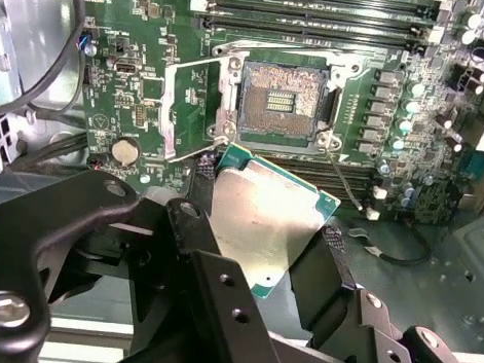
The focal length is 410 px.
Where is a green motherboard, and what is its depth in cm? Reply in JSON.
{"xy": [368, 86], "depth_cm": 28.5}
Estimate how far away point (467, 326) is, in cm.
25.3
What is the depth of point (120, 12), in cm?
26.3
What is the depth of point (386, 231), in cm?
33.9
